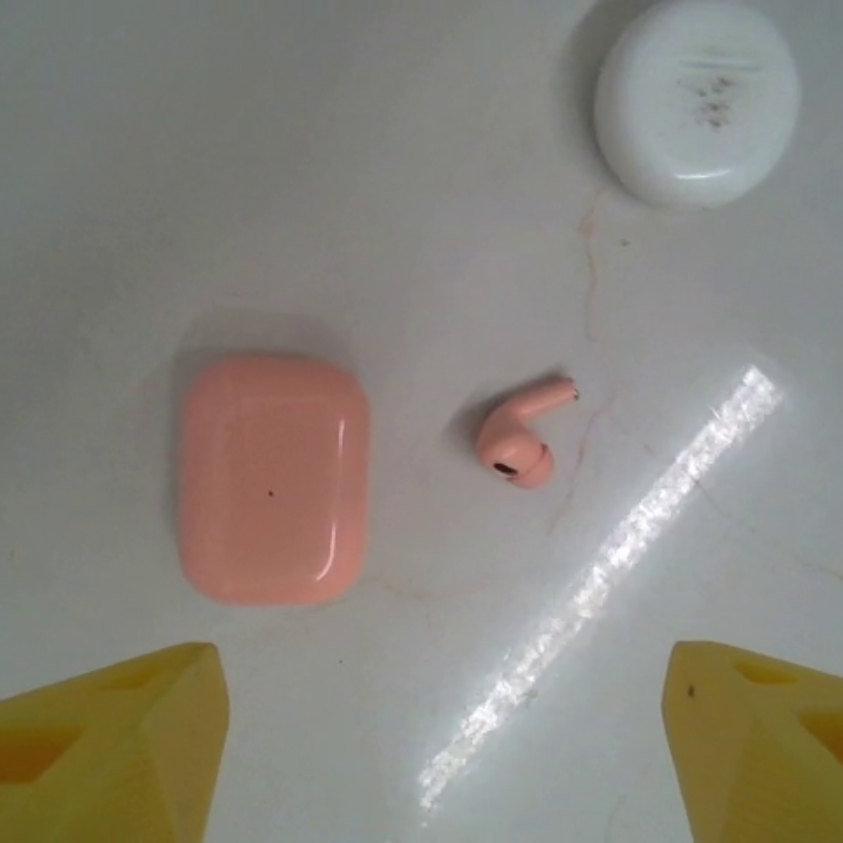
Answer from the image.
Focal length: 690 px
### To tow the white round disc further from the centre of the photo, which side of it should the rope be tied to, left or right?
right

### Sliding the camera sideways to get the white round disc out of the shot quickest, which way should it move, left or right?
left

